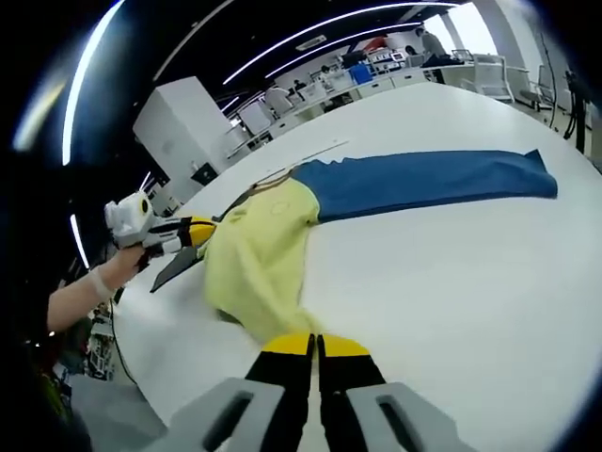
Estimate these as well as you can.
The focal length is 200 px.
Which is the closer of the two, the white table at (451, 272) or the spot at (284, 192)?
The white table at (451, 272)
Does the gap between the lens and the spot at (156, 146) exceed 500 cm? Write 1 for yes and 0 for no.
0
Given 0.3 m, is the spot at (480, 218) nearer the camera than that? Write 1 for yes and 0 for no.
1
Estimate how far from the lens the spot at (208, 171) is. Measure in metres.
2.349 m
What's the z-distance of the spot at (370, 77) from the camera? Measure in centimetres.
160.8 cm
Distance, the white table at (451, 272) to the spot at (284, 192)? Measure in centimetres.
28.8 cm
